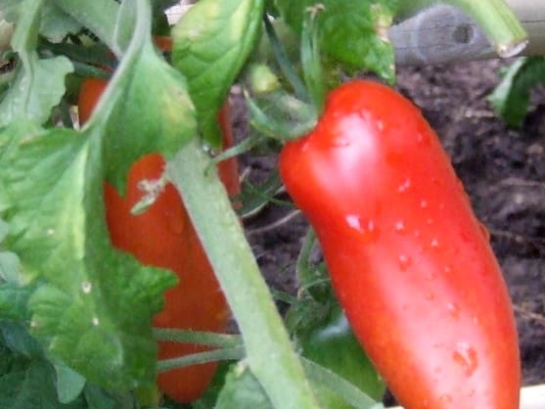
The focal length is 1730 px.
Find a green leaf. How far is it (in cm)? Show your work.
Position in the image: (72, 258)
Edge pixels: (17, 127), (131, 388)
Size in pixels = sqrt((131 - 17)^2 + (388 - 127)^2) = 285 px
Real size: about 6.7 cm
Depth = focal length * real size / size in pixels = 1730 * 6.7 / 285 = 40.7 cm
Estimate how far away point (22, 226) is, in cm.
40.5
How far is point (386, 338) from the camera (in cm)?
43.3
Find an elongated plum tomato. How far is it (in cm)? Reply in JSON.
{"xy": [415, 273], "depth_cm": 43.1}
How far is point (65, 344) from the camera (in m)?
0.41
